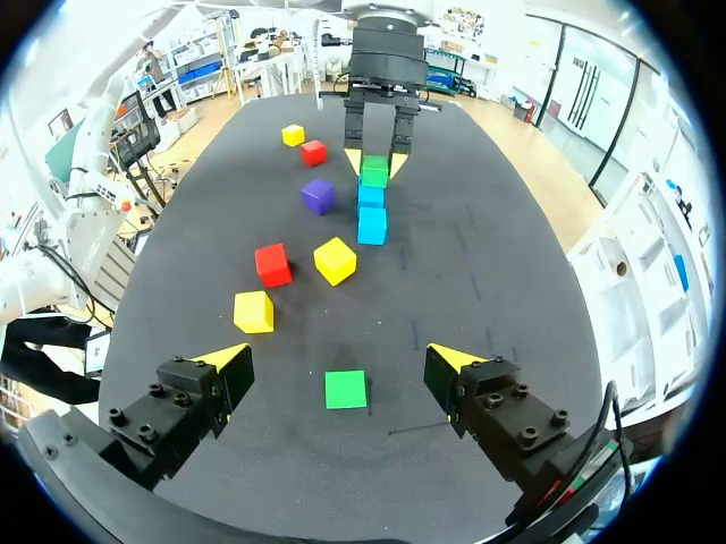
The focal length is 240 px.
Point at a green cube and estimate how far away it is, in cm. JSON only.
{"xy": [346, 384], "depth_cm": 16.6}
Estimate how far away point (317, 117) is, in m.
0.480
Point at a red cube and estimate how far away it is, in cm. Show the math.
Position in the image: (270, 260)
Endpoints: (266, 246), (277, 285)
Apparent size = sqrt((277 - 266)^2 + (285 - 246)^2) = 41 px
Physical size ≈ 4.2 cm
Distance = focal length * physical size / apparent size = 240 * 4.2 / 41 = 24.6 cm
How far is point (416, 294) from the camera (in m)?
0.241
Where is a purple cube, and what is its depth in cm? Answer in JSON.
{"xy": [319, 193], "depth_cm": 28.1}
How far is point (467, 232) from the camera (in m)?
0.288
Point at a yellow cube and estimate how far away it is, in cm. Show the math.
Position in the image: (334, 257)
Endpoints: (324, 244), (347, 277)
Apparent size = sqrt((347 - 324)^2 + (277 - 244)^2) = 40 px
Physical size ≈ 4.0 cm
Distance = focal length * physical size / apparent size = 240 * 4.0 / 40 = 24.0 cm
